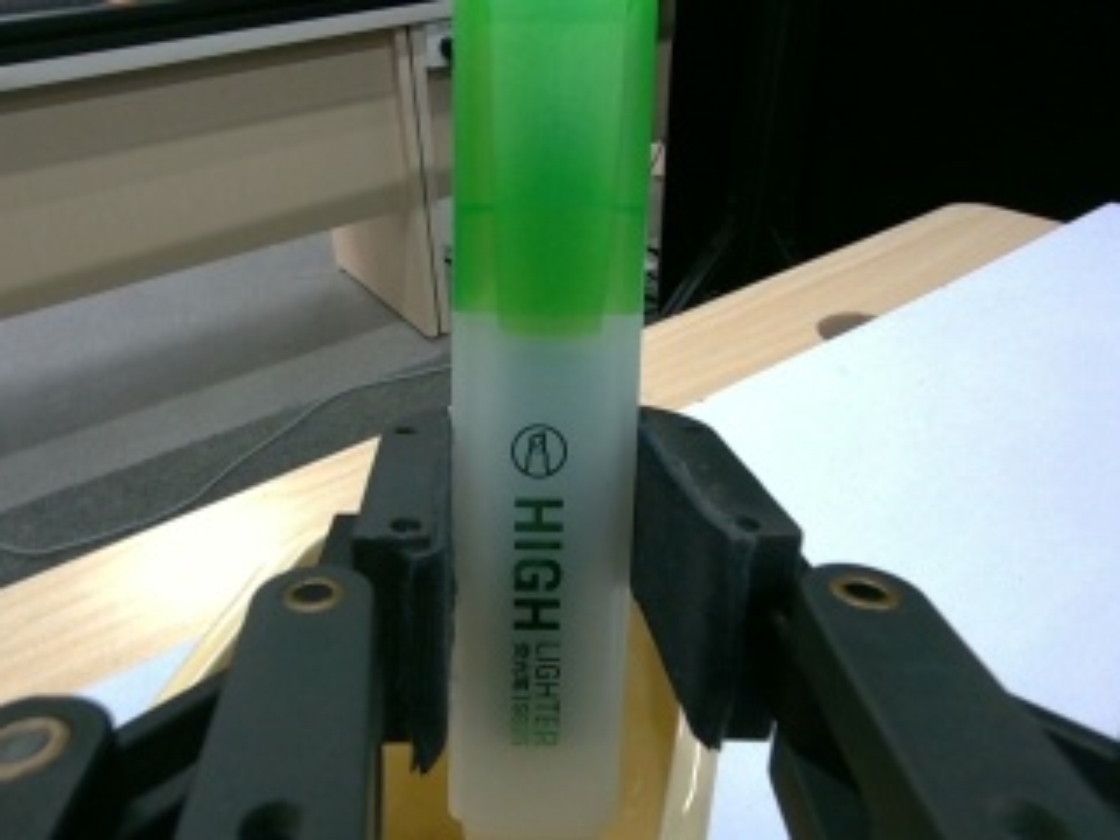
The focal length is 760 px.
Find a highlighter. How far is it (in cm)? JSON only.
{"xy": [554, 57], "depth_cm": 7.8}
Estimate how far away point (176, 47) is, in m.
1.122
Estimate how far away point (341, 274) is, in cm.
223.3
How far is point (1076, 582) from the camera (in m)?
0.271
